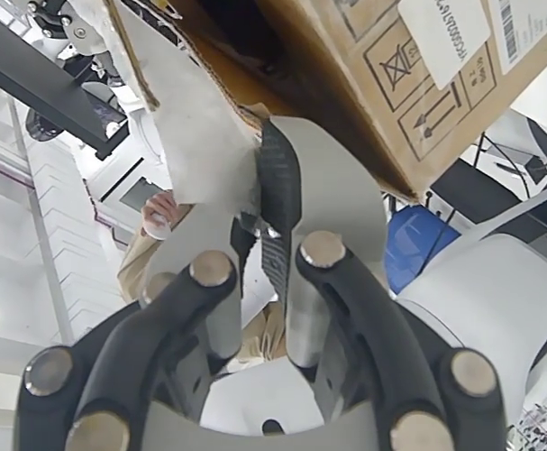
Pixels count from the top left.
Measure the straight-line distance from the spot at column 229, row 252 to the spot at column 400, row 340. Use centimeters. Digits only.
3.8
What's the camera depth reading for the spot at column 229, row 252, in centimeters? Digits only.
9.4
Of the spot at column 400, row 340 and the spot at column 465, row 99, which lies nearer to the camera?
spot at column 400, row 340
